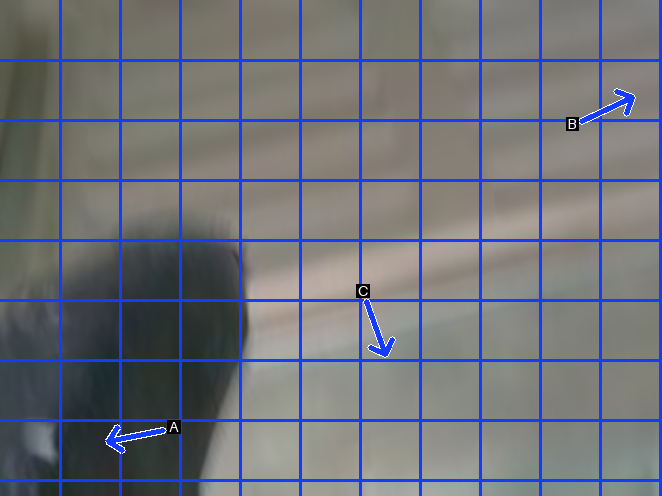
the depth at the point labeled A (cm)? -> 7.2 centimeters.
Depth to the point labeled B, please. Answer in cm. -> 37.8 centimeters.
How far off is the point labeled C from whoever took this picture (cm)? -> 37.5 centimeters.
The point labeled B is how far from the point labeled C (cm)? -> 13.3 centimeters.
